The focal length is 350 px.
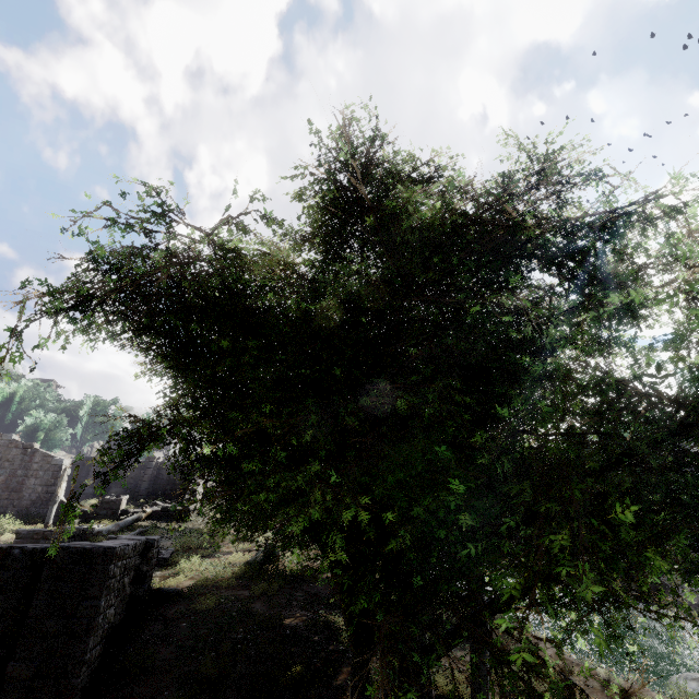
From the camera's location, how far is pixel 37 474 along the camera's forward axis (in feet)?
80.1

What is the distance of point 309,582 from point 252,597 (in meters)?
2.83

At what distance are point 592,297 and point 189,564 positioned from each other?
18804mm

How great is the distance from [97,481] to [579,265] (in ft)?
134

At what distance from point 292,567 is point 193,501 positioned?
49.3 feet

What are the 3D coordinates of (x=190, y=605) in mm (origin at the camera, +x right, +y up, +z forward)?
(-5474, -8822, 12039)

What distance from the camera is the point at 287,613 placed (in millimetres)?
11250

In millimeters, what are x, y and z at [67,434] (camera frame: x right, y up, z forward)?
(-42183, -12647, 52219)

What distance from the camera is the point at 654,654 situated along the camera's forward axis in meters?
26.2

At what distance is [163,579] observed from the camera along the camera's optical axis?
14.5 m

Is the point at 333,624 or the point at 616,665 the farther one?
the point at 616,665

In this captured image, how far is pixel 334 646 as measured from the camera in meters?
9.48

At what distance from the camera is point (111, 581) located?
8.37 metres

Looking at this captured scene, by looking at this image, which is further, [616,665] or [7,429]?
[7,429]

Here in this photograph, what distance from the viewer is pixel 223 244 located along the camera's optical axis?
10.8ft

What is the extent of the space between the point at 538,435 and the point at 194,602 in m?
14.6

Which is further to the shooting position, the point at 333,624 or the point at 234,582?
the point at 234,582

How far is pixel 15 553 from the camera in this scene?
7992 mm

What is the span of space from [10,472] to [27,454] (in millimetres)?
1338

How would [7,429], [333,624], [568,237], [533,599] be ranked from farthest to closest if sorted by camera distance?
[7,429], [333,624], [568,237], [533,599]

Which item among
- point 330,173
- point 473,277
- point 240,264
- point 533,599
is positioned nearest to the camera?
point 533,599

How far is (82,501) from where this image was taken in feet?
95.8

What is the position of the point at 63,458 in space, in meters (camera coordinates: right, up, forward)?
(-20.76, -7.90, 25.41)
